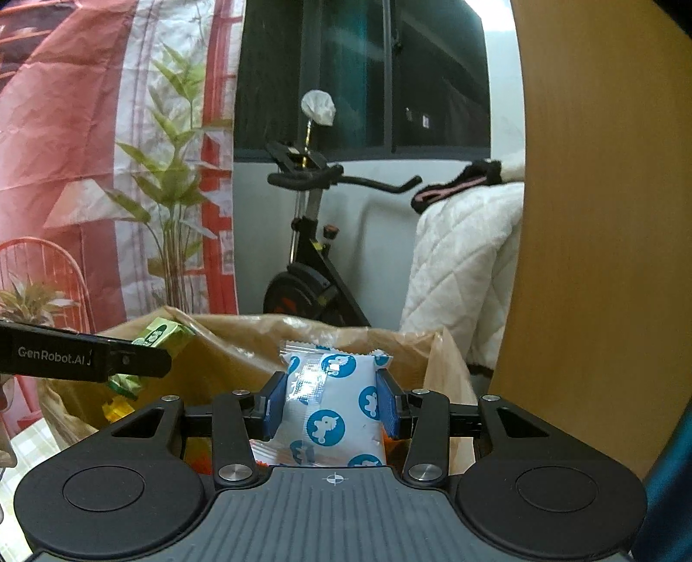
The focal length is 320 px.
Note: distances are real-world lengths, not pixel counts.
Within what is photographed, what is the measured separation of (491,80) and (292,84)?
44.84 inches

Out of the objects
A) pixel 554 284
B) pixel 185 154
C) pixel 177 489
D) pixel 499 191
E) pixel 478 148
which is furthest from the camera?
pixel 478 148

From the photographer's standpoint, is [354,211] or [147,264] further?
[354,211]

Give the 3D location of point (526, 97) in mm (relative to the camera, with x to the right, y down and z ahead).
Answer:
(247, -256, 292)

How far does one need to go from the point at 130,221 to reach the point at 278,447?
0.91 m

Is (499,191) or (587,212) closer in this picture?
(587,212)

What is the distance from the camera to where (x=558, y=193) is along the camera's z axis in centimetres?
30.2

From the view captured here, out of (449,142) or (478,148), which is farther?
(449,142)

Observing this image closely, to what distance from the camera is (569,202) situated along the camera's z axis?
294 mm

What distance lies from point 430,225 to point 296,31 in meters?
1.62

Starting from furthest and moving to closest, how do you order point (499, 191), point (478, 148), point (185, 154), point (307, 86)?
point (307, 86) > point (478, 148) > point (185, 154) > point (499, 191)

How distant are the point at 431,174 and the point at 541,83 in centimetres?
77.4

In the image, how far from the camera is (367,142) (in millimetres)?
1405

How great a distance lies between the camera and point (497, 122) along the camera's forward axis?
815 millimetres

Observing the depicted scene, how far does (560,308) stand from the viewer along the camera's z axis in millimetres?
329

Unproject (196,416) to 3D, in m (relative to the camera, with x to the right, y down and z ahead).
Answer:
(-0.039, 0.034, 0.083)

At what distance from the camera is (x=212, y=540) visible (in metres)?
0.04

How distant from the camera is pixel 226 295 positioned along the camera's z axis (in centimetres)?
105.4

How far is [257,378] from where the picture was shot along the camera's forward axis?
1.019 feet

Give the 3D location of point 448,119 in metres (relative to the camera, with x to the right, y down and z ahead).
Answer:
(0.464, -0.713, 1.069)

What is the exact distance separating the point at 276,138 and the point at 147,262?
3.492 ft

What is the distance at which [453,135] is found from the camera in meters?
1.07

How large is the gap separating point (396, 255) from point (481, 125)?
61.9cm
